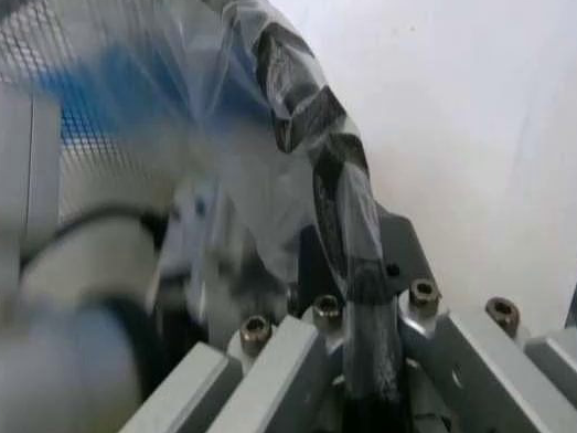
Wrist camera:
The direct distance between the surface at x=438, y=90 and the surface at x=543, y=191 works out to 18 centimetres.
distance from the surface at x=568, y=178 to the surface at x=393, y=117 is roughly 24 centimetres
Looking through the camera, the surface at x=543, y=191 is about 44 centimetres away.
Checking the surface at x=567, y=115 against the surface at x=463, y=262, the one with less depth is the surface at x=567, y=115.
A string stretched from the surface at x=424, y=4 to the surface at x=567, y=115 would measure 21 centimetres.
